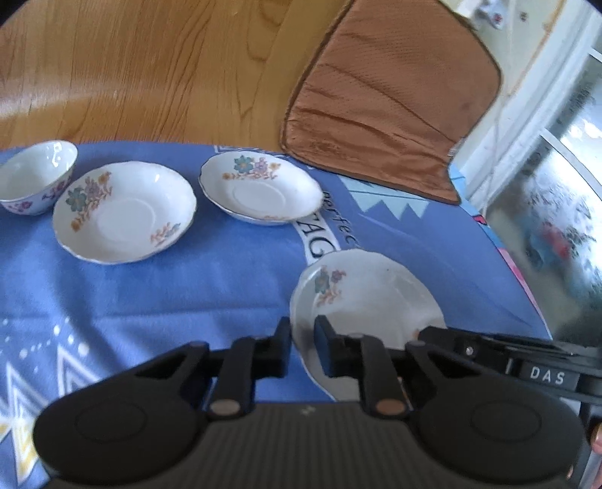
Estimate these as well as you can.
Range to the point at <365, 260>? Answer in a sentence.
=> The camera sees the point at <365, 260> at a depth of 19.1 cm.
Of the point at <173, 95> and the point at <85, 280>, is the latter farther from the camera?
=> no
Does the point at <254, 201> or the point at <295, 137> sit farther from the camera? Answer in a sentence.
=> Looking at the point at <254, 201> and the point at <295, 137>, the one further back is the point at <295, 137>.
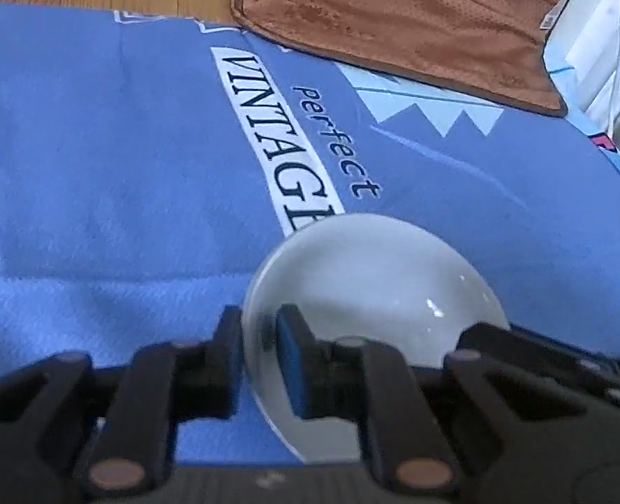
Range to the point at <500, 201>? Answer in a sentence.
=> The camera sees the point at <500, 201> at a depth of 30.7 cm.
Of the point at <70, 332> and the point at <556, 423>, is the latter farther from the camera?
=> no
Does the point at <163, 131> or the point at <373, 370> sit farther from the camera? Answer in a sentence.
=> Looking at the point at <163, 131> and the point at <373, 370>, the one further back is the point at <163, 131>.
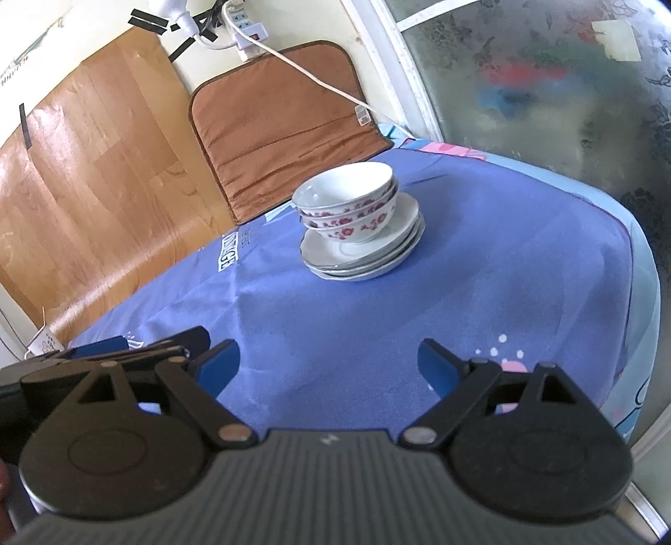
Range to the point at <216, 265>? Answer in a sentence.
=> The camera sees the point at <216, 265> at a depth of 46.7 cm.
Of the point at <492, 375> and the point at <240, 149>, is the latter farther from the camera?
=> yes
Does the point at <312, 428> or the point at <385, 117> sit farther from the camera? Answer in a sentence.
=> Looking at the point at <312, 428> and the point at <385, 117>, the one further back is the point at <385, 117>.
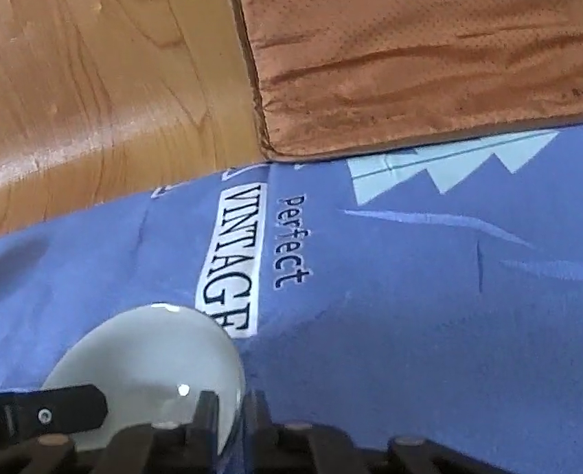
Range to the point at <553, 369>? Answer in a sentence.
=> The camera sees the point at <553, 369> at a depth of 17.4 cm.
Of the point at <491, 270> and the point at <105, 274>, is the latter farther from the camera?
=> yes
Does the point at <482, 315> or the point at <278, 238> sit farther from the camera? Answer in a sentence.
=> Looking at the point at <482, 315> and the point at <278, 238>, the one further back is the point at <278, 238>.
